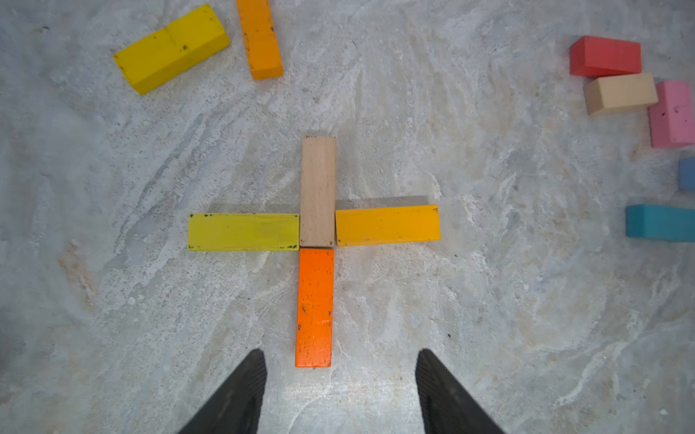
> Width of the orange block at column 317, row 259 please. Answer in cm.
2.8
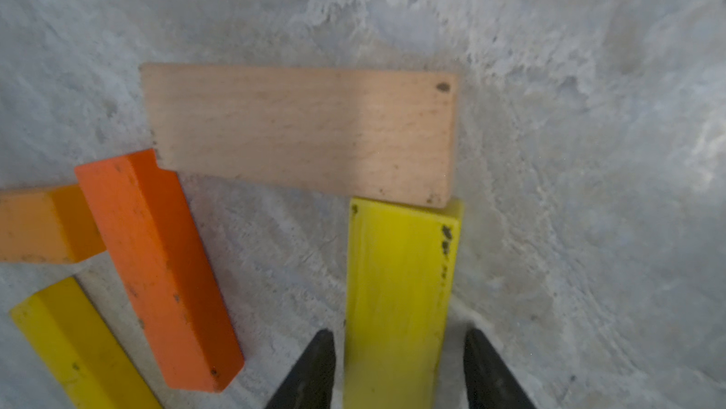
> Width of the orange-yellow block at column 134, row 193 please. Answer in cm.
3.0
